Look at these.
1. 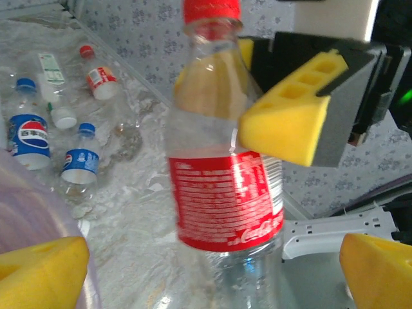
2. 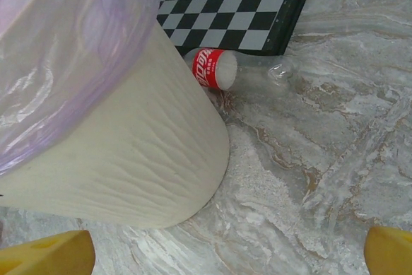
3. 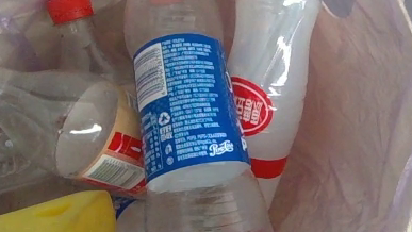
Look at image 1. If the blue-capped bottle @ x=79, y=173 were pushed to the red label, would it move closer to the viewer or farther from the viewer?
closer
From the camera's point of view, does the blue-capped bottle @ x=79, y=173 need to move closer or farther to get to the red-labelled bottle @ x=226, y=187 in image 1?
closer
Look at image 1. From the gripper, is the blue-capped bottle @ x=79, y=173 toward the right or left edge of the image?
left
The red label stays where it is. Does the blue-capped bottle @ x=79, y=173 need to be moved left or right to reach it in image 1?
right
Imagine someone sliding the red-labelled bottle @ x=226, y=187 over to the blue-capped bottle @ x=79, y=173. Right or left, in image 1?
left
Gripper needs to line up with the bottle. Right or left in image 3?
left
